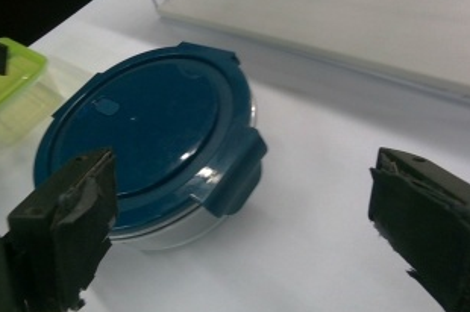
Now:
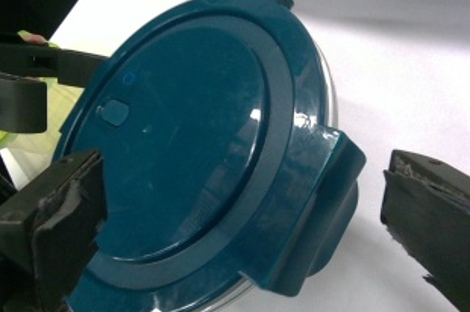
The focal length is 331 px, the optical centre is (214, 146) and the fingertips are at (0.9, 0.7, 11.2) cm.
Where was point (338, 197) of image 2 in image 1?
[249, 167]
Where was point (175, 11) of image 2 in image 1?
[161, 50]
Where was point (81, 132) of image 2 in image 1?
[74, 117]
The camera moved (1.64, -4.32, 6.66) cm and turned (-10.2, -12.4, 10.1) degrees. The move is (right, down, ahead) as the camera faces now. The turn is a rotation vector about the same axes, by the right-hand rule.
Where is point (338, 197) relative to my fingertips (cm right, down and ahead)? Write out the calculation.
In image 1: (249, 167)
Lens distortion: small
Without the rotation = (249, 167) rotated by (10.2, 12.4, -10.1) degrees = (323, 94)
Disparity in y = 94 - 197 = -103 px
Pixels from centre = 94 - 146 = -52 px
Depth = (focal length × move down - pixels from centre × move ahead) / disparity = (331 × (-4.32) - (-52) × 6.66) / (-103) = (-1429.92 - (-346.32)) / (-103) = -1083.6 / (-103) = 10.5 cm
Right of the camera = (x - centre x) × depth / focal length = (338 - 214) × 10.5 / 331 = 3.9 cm
Down from the camera = (y - centre y) × depth / focal length = (197 - 146) × 10.5 / 331 = 1.6 cm
From the fingertips = (right, down, depth) - fingertips = (3.9, 1.6, 10.5) - (0.9, 0.7, 11.2) = (3.0, 0.9, -0.7) cm
If I closed now, would that point be between the fingertips? maybe
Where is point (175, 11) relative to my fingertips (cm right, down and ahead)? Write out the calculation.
In image 1: (161, 50)
Lens distortion: small
Without the rotation = (161, 50) rotated by (10.2, 12.4, -10.1) degrees = (210, -10)
Disparity in x = 210 - 175 = 35 px
Pixels from centre = 210 - 214 = -4 px
Depth = (focal length × move right - pixels from centre × move ahead) / disparity = (331 × 1.64 - (-4) × 6.66) / 35 = (542.84 - (-26.64)) / 35 = 569.48 / 35 = 16.3 cm
Right of the camera = (x - centre x) × depth / focal length = (175 - 214) × 16.3 / 331 = -1.9 cm
Down from the camera = (y - centre y) × depth / focal length = (11 - 146) × 16.3 / 331 = -6.6 cm
From the fingertips = (right, down, depth) - fingertips = (-1.9, -6.6, 16.3) - (0.9, 0.7, 11.2) = (-2.8, -7.3, 5.1) cm
If I closed now, would that point be between the fingertips? no
